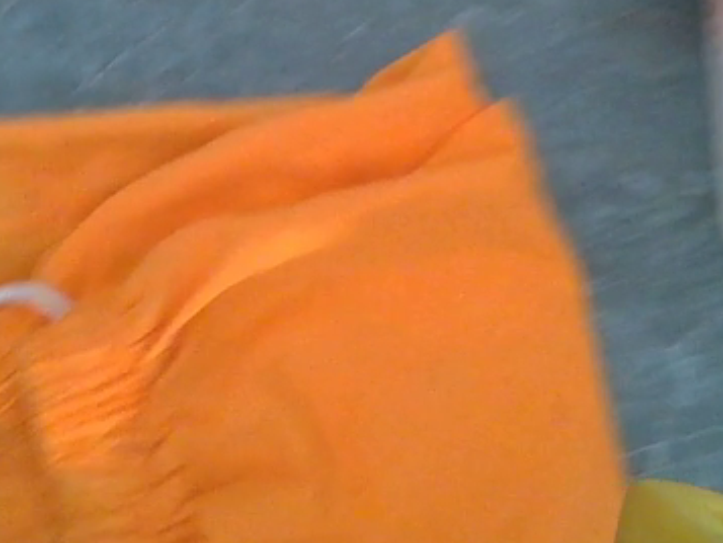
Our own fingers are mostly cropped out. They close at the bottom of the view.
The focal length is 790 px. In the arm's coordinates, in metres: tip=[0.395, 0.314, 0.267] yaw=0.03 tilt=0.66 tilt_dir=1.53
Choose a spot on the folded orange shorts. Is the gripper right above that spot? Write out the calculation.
Folded orange shorts: pixel (290, 347)
Spot straight below the gripper: (270, 429)
Error right in the picture ≈ 0.007 m
Error up in the picture ≈ 0.029 m
Picture right, in the arm's axes = (cos(yaw), sin(yaw)) = (cos(0.03), sin(0.03)) = (1.000, 0.030)
Picture up, in the arm's axes = (-sin(yaw), cos(yaw)) = (-0.030, 1.000)
Move = error right × picture right + error up × picture up = 0.007 × (1.000, 0.030) + 0.029 × (-0.030, 1.000) = (0.006, 0.029) m
Target = tip + move = (0.395, 0.314) + (0.006, 0.029) = (0.401, 0.343) m
Length of the move = √(0.006² + 0.029²) = 0.030 m
Lined up (within 0.02 m)? 0.030 ≥ 0.02, so no
